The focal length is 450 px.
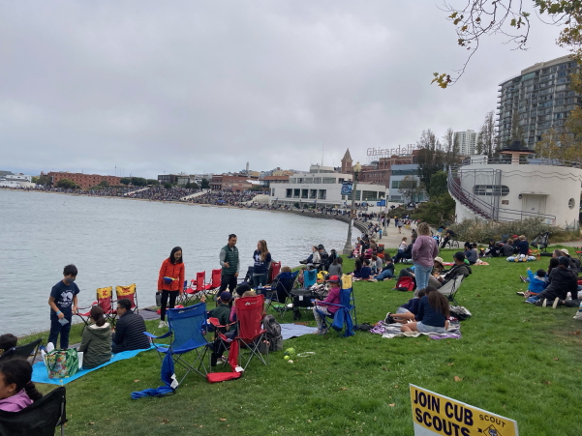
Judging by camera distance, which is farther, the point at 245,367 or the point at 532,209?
the point at 532,209

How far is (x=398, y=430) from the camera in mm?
4441

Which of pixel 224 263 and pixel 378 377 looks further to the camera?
pixel 224 263

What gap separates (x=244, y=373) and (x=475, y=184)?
31.5m

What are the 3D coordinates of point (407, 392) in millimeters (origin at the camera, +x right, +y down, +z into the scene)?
(1392, 2088, 5424)

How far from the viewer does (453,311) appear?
896cm

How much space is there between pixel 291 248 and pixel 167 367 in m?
31.9

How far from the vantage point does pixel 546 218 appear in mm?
30483

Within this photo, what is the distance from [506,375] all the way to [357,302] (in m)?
6.34

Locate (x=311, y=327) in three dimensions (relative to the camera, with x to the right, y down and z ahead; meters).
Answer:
(0.42, 2.24, 9.26)

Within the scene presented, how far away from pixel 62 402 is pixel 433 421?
284 centimetres

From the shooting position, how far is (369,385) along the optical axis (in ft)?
18.8

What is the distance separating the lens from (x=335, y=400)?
208 inches

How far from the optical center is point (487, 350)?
6623 mm

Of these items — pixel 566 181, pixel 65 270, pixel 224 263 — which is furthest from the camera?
pixel 566 181

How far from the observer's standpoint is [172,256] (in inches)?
385

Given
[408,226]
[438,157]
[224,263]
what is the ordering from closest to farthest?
[224,263] < [408,226] < [438,157]

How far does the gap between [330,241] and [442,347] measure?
3896 cm

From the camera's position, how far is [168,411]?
544cm

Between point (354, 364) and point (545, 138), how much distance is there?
48.9 m

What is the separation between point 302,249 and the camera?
37.1 meters

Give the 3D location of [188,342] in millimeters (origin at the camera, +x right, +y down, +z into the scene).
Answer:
(-1492, 1816, 6564)

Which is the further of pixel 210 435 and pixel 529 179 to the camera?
pixel 529 179
